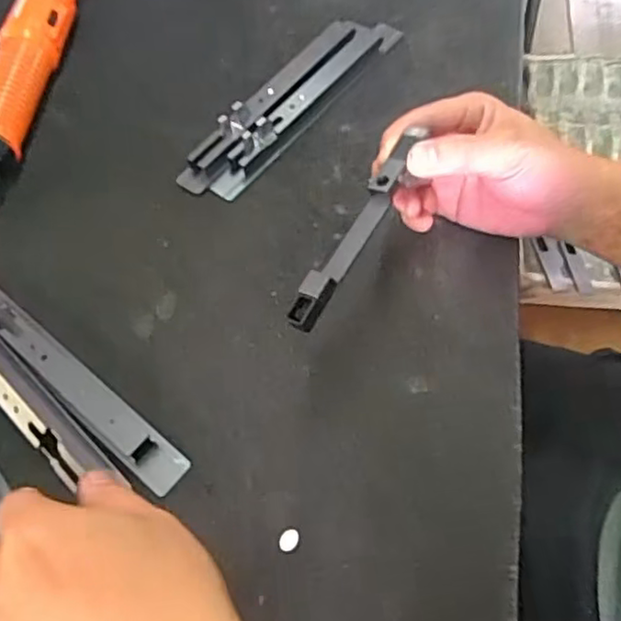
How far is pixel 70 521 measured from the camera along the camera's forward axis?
0.806 feet

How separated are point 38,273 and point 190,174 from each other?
0.13 meters

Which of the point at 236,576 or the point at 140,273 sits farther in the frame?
the point at 140,273

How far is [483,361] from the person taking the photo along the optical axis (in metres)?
0.39

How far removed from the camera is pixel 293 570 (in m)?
0.34

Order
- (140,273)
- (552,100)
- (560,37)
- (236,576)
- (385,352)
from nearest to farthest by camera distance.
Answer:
(236,576)
(385,352)
(140,273)
(552,100)
(560,37)

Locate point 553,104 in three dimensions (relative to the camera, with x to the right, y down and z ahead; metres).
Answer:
(0.469, -0.398, 1.210)

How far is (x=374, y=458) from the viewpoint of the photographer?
0.37 meters

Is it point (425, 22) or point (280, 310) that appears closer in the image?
point (280, 310)

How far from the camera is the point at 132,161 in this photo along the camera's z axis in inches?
19.34

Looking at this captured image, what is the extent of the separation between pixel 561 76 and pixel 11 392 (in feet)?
3.86

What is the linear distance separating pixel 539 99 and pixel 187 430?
42.94 inches

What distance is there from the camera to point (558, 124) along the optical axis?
45.27 inches

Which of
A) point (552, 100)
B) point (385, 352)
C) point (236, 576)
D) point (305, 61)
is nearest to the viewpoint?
point (236, 576)

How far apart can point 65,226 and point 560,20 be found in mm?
1537

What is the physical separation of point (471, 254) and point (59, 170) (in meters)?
0.32

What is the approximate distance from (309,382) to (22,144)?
0.30 meters

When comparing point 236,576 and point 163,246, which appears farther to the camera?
point 163,246

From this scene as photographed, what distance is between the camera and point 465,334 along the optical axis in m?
0.40

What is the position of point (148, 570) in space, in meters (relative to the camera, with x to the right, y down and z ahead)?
(-0.061, 0.097, 0.234)

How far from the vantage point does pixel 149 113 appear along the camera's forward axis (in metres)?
0.51

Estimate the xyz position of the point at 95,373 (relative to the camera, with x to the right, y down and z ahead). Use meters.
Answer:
(-0.139, 0.041, 0.405)

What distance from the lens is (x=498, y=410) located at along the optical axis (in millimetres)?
375
